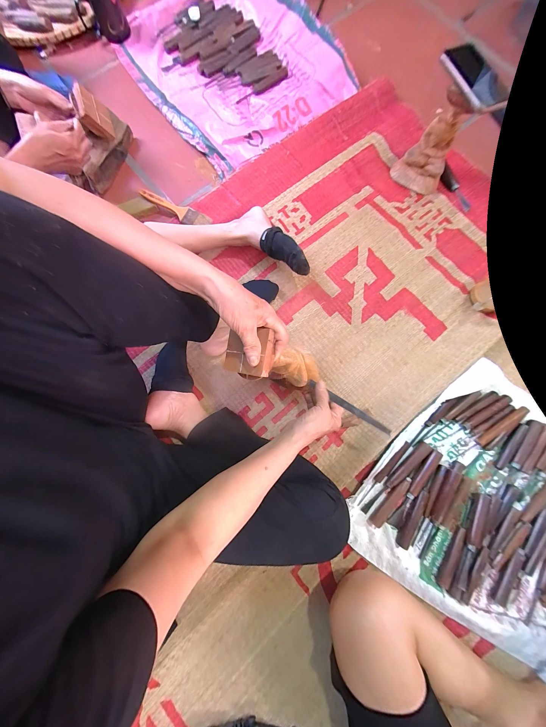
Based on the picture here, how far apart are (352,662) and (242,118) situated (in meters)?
1.110

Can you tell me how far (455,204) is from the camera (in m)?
0.578

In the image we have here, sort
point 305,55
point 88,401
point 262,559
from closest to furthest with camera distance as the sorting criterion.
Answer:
point 88,401 < point 262,559 < point 305,55

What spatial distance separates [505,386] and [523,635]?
0.446 metres

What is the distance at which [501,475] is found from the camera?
0.471m

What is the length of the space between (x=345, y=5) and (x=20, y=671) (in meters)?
1.444

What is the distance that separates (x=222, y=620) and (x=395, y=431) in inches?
19.14

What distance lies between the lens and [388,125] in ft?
2.001

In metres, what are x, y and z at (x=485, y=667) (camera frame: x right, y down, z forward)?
(0.352, 0.504, 0.388)

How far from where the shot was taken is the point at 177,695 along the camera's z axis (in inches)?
16.51

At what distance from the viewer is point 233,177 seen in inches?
23.38

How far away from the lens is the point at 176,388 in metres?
0.461

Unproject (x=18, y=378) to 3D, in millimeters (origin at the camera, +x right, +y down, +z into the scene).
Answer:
(-205, 12, 189)

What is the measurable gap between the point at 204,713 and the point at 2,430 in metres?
0.624

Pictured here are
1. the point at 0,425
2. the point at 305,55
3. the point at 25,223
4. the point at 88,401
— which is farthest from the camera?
the point at 305,55

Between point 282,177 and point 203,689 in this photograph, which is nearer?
point 203,689

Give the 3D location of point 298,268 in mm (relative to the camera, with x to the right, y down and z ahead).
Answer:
(50, -189, 467)

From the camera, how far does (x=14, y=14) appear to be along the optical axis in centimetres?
61.2

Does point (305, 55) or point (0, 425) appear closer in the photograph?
point (0, 425)

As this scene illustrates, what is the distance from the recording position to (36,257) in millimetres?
149

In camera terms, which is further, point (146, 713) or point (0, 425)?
point (146, 713)

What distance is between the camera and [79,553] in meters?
0.172

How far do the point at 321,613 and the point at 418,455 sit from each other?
35.6 cm
